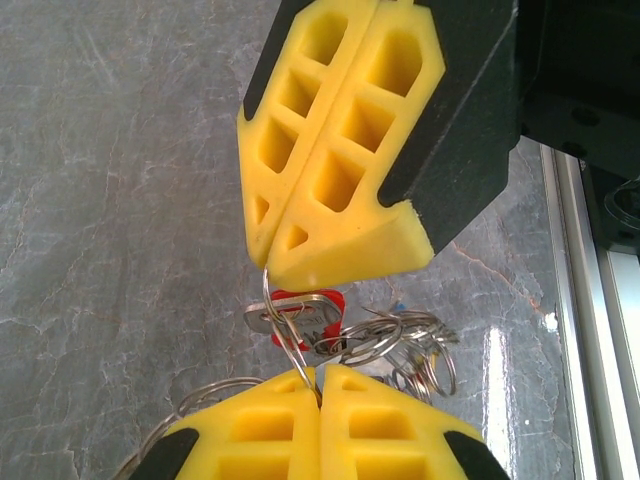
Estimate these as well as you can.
If you measured straight from the spot at pixel (574, 327) to the spot at pixel (506, 305) with a ruler, what would you get? Use a full sentence. -> Measured in 3D, the distance from the spot at pixel (574, 327) to the spot at pixel (506, 305) is 0.046m.
In this picture, how far from the camera is the spot at pixel (360, 120)? Use a full sentence. -> The range from the camera to the spot at pixel (360, 120) is 0.079m.
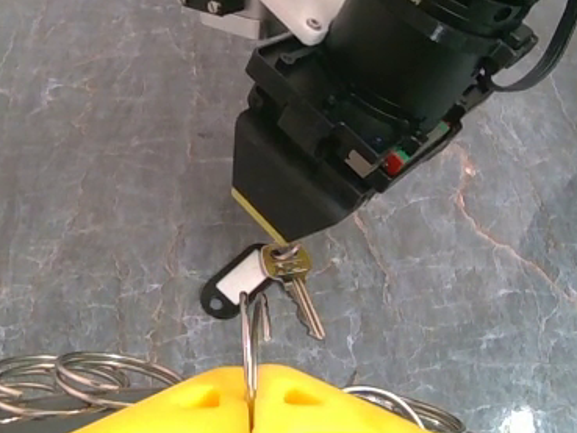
If you measured straight from the spot at pixel (476, 58) to the spot at pixel (21, 42) with a ruler, what would you get? Use a full sentence. -> Measured in 3D, the distance from the spot at pixel (476, 58) to the spot at pixel (21, 42) is 0.305m.
In this picture, how far from the camera is the spot at pixel (335, 77)? Use a full sentence. -> The range from the camera to the spot at pixel (335, 77) is 0.229m.
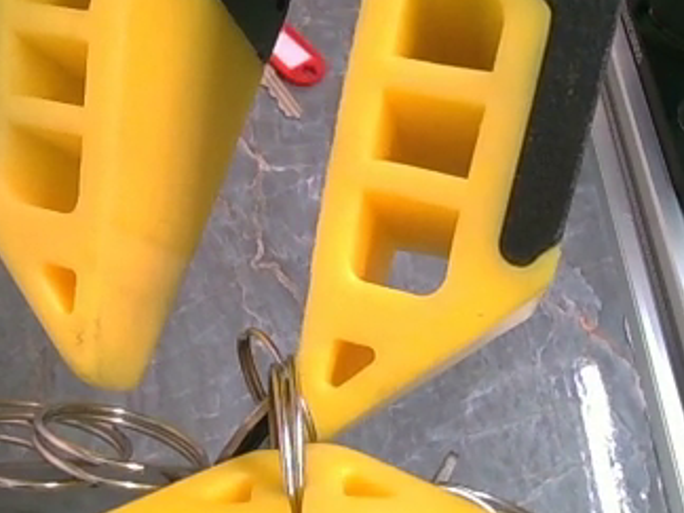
If you measured straight from the spot at pixel (72, 345) to the spot at pixel (623, 435) with a ruler, what would you get? Use a full sentence. -> Measured in 3D, the distance from the spot at pixel (72, 345) to the spot at pixel (623, 435) is 0.246m.
In this picture, how far from the camera is the spot at pixel (117, 402)? Use a full sentence. -> The range from the camera to the spot at pixel (117, 402) is 0.300m.
